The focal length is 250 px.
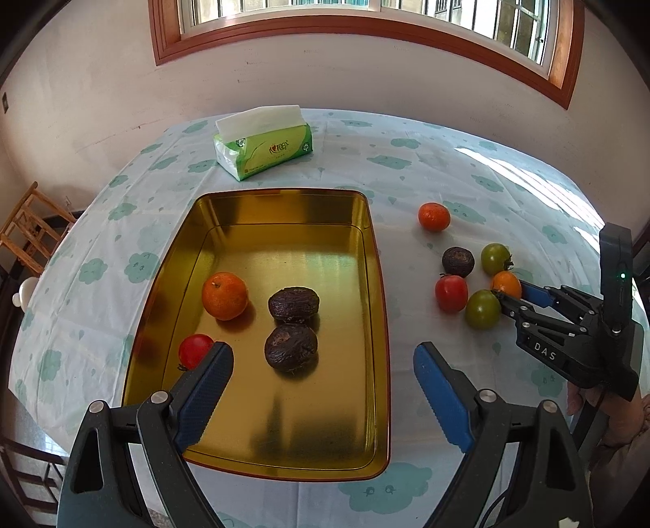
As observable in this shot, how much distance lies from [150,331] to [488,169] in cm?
57.7

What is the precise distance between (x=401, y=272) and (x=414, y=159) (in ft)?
0.816

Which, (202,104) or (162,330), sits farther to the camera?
(202,104)

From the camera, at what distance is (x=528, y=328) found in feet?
0.449

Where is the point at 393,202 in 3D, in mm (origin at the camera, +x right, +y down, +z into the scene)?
(89, -93, 301)

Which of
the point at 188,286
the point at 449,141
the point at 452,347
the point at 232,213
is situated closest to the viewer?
the point at 452,347

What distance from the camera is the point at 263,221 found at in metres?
0.267

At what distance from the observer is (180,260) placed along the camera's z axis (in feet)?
0.686

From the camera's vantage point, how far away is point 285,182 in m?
0.323

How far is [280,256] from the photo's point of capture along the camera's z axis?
0.814ft

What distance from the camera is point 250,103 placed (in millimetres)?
690

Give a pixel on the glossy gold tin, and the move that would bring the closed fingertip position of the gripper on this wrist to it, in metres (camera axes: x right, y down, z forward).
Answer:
[283, 211], offset (-0.042, -0.103, 0.126)

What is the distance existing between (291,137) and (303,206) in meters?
0.154

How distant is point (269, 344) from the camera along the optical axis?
0.174 m

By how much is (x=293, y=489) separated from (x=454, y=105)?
38.34 inches

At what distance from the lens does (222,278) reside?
0.633 ft

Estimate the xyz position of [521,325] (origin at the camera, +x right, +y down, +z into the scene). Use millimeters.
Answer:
(150, 38, 144)

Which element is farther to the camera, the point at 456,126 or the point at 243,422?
the point at 456,126
